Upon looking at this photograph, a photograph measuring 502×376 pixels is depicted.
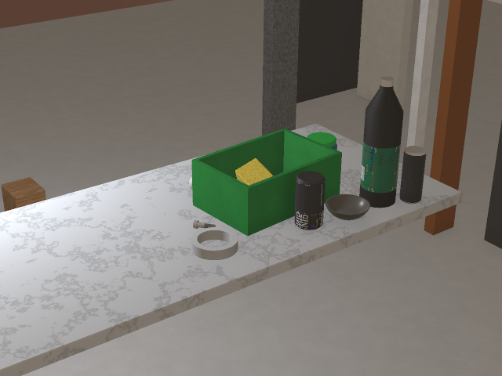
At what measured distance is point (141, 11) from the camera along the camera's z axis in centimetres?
657.0

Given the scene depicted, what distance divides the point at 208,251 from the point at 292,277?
1.375 m

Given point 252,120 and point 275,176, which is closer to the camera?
point 275,176

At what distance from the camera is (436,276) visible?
3.169 metres

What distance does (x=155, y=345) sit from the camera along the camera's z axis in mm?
2783

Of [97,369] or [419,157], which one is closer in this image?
[419,157]

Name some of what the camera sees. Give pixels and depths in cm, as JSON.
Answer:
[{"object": "can", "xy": [412, 174], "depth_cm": 203.0}, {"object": "bowl", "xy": [347, 206], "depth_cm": 204.0}]

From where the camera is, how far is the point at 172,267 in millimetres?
1798

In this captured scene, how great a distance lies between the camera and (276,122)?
3.899 metres

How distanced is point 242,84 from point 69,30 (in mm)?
1674

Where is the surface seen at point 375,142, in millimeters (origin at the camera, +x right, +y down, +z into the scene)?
(288, -106, 1980)

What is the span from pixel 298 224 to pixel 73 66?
3.703 metres

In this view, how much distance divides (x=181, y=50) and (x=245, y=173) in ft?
12.510

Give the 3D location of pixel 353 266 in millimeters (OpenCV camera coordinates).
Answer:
(387, 298, 3229)

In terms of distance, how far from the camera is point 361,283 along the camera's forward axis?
10.243 ft

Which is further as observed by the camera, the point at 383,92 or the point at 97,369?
the point at 97,369

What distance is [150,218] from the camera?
199.4cm

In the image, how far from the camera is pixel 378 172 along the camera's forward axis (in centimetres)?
201.0
